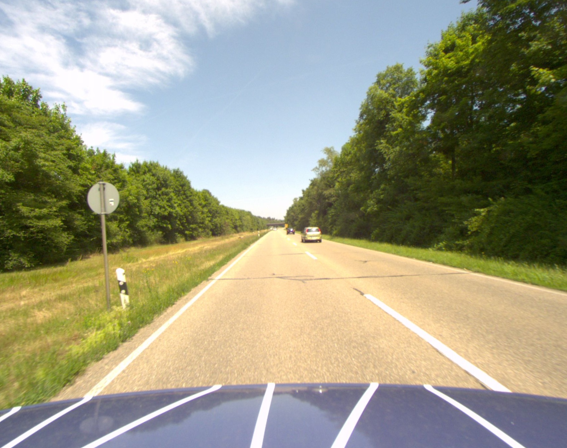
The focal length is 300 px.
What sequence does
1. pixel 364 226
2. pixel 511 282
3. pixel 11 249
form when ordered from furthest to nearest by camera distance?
pixel 364 226
pixel 11 249
pixel 511 282

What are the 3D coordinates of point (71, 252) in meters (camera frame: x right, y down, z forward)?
(-17.68, 2.37, 24.48)

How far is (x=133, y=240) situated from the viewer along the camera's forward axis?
3717 cm

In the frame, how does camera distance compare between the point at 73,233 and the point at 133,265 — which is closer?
the point at 133,265

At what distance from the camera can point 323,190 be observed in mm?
59516

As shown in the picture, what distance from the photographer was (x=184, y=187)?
5915 centimetres

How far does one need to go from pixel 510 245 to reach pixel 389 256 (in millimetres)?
4836

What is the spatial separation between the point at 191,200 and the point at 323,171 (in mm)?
26152

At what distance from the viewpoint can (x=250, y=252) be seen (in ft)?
67.9

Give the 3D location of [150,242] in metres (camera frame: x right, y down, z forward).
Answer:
(-19.36, 2.67, 43.33)

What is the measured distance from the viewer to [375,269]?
11285 mm

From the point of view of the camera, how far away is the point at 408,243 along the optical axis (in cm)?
2145

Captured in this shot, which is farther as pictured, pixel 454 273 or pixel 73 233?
pixel 73 233

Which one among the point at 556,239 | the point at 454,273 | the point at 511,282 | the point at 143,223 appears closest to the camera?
the point at 511,282

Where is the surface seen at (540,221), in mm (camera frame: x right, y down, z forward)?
(9878, -70, 12205)

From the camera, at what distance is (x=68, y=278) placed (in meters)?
13.5

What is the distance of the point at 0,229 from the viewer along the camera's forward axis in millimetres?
16933

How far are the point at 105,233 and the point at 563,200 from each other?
34.2 meters

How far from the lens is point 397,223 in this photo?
2395cm

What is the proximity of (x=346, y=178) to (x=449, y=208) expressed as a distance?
799 inches

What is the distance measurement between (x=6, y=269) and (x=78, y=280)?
9.48 m

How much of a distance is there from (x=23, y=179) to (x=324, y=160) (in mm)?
40217

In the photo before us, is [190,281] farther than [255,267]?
No
